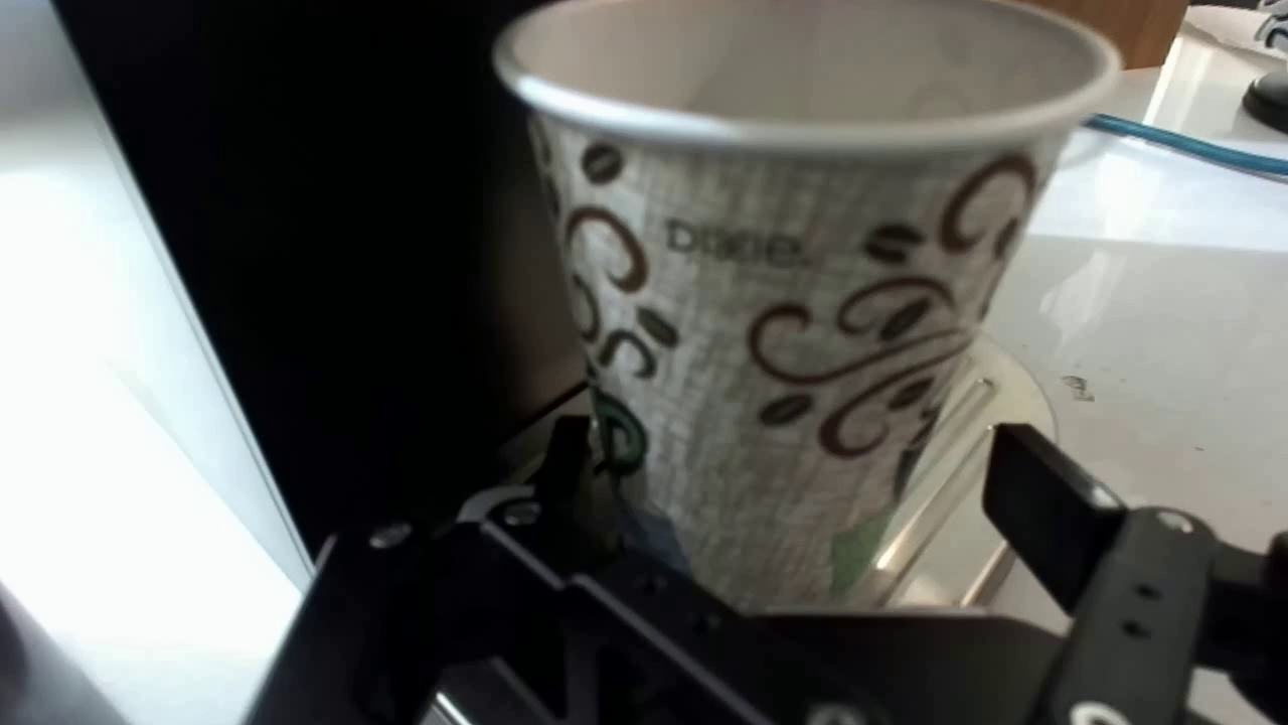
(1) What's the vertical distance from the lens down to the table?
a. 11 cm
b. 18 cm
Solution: b
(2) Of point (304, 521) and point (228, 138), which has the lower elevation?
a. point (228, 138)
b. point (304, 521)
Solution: b
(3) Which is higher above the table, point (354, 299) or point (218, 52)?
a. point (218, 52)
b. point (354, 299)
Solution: a
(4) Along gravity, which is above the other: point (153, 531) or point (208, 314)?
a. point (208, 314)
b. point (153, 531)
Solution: a
